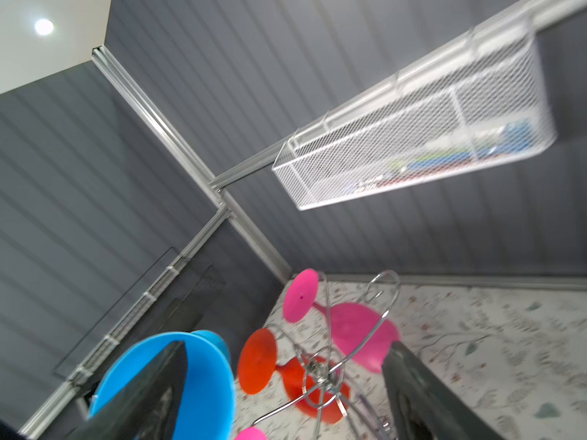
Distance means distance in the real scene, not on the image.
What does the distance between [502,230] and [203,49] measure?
0.717 m

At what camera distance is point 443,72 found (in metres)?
0.349

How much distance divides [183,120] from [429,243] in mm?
756

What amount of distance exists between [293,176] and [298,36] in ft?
0.746

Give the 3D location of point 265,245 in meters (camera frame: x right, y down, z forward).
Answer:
(-0.115, 0.096, 0.989)

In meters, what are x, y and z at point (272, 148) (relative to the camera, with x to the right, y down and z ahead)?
(-0.055, -0.168, 0.614)

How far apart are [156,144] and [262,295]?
0.632m

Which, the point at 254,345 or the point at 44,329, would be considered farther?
the point at 44,329

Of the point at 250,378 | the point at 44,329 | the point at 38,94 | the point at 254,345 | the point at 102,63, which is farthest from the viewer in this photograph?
the point at 102,63

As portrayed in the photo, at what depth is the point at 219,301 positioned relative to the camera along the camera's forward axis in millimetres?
855

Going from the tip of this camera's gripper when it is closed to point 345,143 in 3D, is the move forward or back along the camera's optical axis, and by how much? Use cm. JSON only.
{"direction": "forward", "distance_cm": 29.1}

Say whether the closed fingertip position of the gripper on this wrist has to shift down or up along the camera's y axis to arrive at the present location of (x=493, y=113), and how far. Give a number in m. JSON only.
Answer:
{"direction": "up", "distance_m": 0.159}

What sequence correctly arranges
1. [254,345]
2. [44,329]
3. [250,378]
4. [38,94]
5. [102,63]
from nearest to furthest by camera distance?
1. [250,378]
2. [254,345]
3. [44,329]
4. [38,94]
5. [102,63]

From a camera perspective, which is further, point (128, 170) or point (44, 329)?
point (128, 170)

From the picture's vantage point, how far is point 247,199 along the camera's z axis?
0.858m

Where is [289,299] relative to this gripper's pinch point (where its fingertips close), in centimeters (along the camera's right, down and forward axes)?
(-0.3, 6.3, 27.9)

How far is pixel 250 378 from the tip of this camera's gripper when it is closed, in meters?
0.276

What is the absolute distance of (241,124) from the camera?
63.5 cm

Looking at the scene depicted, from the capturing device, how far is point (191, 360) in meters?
0.173

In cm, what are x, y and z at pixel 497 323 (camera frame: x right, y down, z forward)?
(39.5, 18.8, 49.6)

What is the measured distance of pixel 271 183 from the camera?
0.739m

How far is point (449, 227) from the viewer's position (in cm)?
55.2

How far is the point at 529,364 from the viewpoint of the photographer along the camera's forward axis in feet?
1.413

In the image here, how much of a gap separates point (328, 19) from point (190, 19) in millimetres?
309

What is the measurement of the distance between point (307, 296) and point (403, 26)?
0.386 metres

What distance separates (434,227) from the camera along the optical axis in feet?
1.871

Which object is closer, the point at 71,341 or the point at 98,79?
the point at 71,341
